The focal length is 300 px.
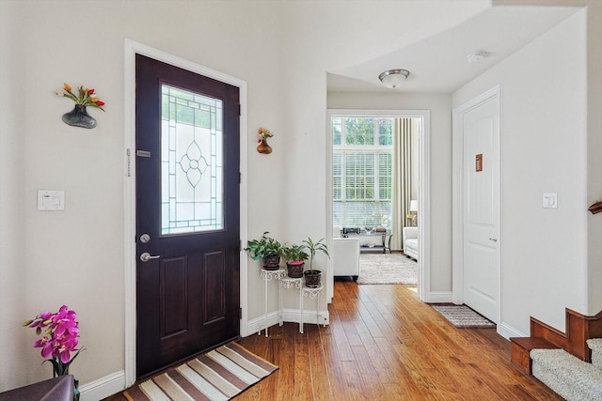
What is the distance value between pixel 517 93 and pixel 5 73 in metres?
3.52

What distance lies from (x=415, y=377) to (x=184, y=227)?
6.58 ft

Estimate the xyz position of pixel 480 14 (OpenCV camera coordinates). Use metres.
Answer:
(1.22, -1.27, 2.04)

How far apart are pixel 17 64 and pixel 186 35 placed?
3.65ft

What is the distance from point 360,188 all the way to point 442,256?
12.9ft

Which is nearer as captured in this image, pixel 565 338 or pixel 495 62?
pixel 565 338

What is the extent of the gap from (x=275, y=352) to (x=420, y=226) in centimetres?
228

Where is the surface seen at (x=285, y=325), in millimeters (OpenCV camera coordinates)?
(-156, 1255, 3002)

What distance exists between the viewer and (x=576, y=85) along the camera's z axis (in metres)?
2.02

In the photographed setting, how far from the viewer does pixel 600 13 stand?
1957 millimetres

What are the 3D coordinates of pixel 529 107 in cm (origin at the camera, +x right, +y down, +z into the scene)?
(185, -76, 243)

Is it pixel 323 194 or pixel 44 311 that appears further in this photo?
pixel 323 194

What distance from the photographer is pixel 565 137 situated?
2.11 m

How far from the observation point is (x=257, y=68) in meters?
2.86

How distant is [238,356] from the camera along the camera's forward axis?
238 cm

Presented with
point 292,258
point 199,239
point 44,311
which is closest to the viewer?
point 44,311

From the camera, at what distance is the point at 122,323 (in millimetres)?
1966

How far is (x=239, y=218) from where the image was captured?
271 cm

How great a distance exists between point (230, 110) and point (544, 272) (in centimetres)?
285

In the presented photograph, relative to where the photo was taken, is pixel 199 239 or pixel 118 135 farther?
pixel 199 239

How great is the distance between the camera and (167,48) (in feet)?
7.22

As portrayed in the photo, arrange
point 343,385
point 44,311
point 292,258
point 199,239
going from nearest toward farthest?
point 44,311, point 343,385, point 199,239, point 292,258

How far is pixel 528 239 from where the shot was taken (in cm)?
246
